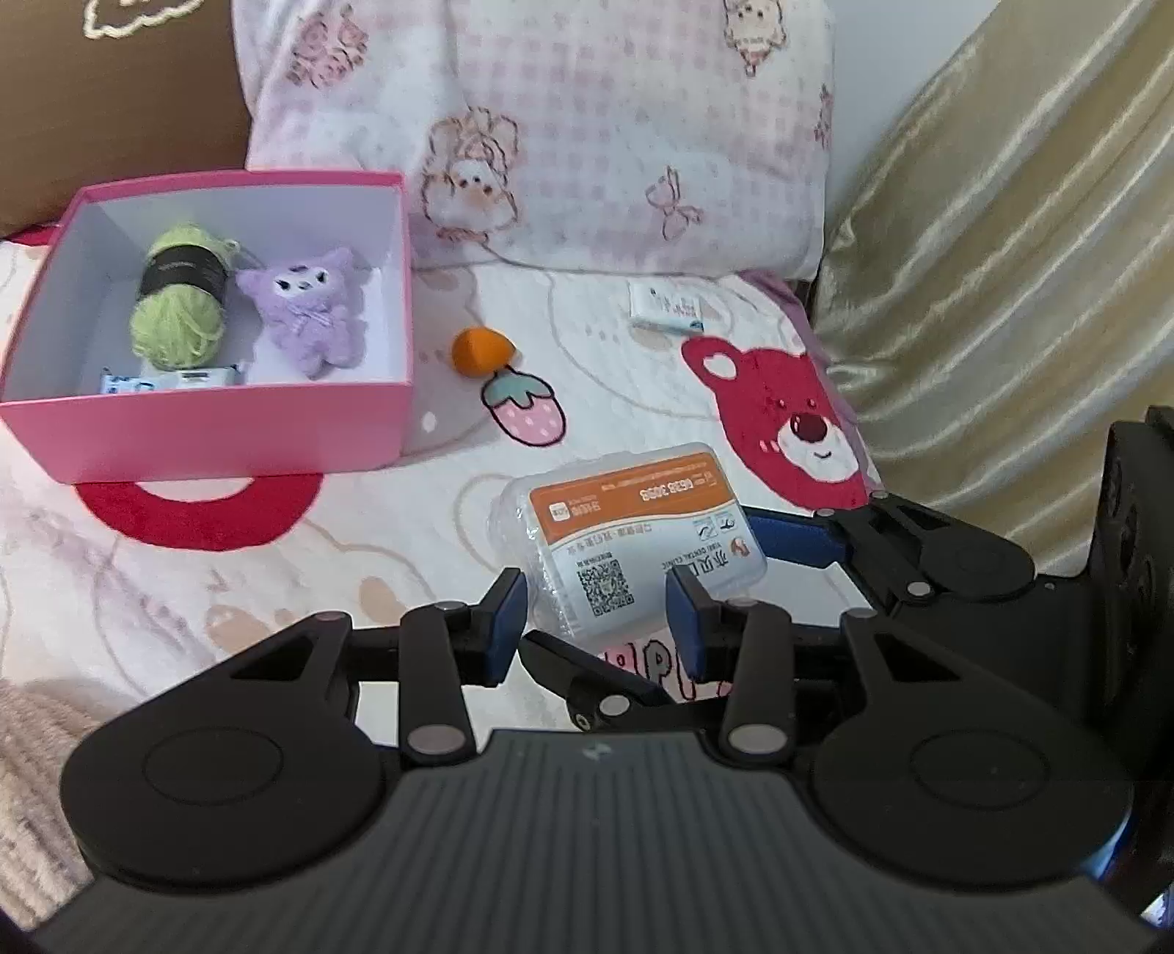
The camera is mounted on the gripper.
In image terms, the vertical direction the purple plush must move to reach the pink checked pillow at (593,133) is up.
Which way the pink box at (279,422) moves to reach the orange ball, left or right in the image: right.
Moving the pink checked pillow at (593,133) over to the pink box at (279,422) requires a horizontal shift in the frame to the left.
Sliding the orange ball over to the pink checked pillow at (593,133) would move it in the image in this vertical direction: up.
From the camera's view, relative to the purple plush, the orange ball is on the right.
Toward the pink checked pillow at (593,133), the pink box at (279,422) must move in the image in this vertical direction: up.
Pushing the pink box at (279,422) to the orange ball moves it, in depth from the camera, farther
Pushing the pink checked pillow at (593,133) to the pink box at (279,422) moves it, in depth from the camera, closer
